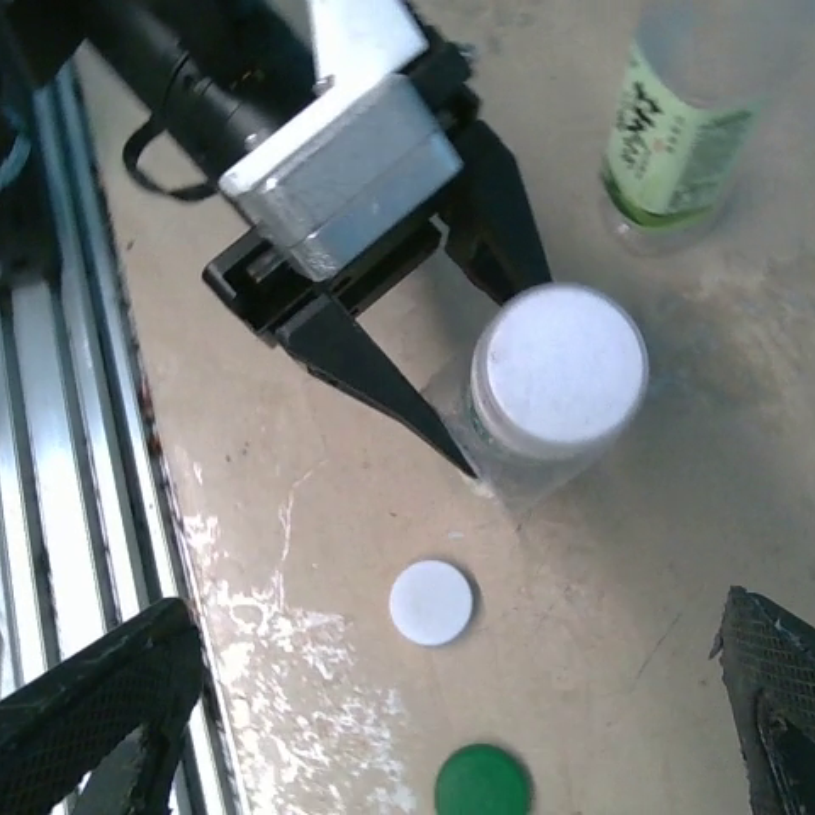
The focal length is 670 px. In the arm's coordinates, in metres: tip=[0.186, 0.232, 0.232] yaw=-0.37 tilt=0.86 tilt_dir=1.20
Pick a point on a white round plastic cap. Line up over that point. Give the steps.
White round plastic cap: at (432, 603)
Where the gripper would land: (460, 658)
Error right in the picture ≈ -0.013 m
Error up in the picture ≈ 0.024 m
Picture right, in the arm's axes = (cos(yaw), sin(yaw)) = (cos(-0.37), sin(-0.37)) = (0.932, -0.362)
Picture up, in the arm's axes = (-sin(yaw), cos(yaw)) = (0.362, 0.932)
Move = error right · picture right + error up · picture up = -0.013 · (0.932, -0.362) + 0.024 · (0.362, 0.932) = (-0.003, 0.027) m
Goal = tip + move = (0.186, 0.232) + (-0.003, 0.027) = (0.183, 0.259) m
Length of the move = √((-0.003)² + 0.027²) = 0.027 m
Lined up before the move (within 0.02 m)? 0.027 ≥ 0.02, so no
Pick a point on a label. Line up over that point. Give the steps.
Label: at (673, 151)
Where the gripper would land: (460, 658)
Error right in the picture ≈ 0.097 m
Error up in the picture ≈ 0.211 m
Picture right, in the arm's axes = (cos(yaw), sin(yaw)) = (cos(-0.37), sin(-0.37)) = (0.932, -0.362)
Picture up, in the arm's axes = (-sin(yaw), cos(yaw)) = (0.362, 0.932)
Move = error right · picture right + error up · picture up = 0.097 · (0.932, -0.362) + 0.211 · (0.362, 0.932) = (0.167, 0.162) m
Goal = tip + move = (0.186, 0.232) + (0.167, 0.162) = (0.353, 0.394) m
Length of the move = √(0.167² + 0.162²) = 0.233 m
Lined up before the move (within 0.02 m)? 0.233 ≥ 0.02, so no
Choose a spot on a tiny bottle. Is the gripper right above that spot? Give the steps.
Tiny bottle: at (533, 406)
Where the gripper would land: (460, 658)
Error right in the picture ≈ 0.017 m
Error up in the picture ≈ 0.048 m
Picture right, in the arm's axes = (cos(yaw), sin(yaw)) = (cos(-0.37), sin(-0.37)) = (0.932, -0.362)
Picture up, in the arm's axes = (-sin(yaw), cos(yaw)) = (0.362, 0.932)
Move = error right · picture right + error up · picture up = 0.017 · (0.932, -0.362) + 0.048 · (0.362, 0.932) = (0.033, 0.039) m
Goal = tip + move = (0.186, 0.232) + (0.033, 0.039) = (0.219, 0.271) m
Length of the move = √(0.033² + 0.039²) = 0.051 m
Lined up (within 0.02 m)? 0.051 ≥ 0.02, so no
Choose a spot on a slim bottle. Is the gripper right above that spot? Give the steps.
Slim bottle: at (710, 60)
Where the gripper would land: (460, 658)
Error right in the picture ≈ 0.099 m
Error up in the picture ≈ 0.217 m
Picture right, in the arm's axes = (cos(yaw), sin(yaw)) = (cos(-0.37), sin(-0.37)) = (0.932, -0.362)
Picture up, in the arm's axes = (-sin(yaw), cos(yaw)) = (0.362, 0.932)
Move = error right · picture right + error up · picture up = 0.099 · (0.932, -0.362) + 0.217 · (0.362, 0.932) = (0.171, 0.166) m
Goal = tip + move = (0.186, 0.232) + (0.171, 0.166) = (0.357, 0.398) m
Length of the move = √(0.171² + 0.166²) = 0.238 m
Lined up (within 0.02 m)? 0.238 ≥ 0.02, so no
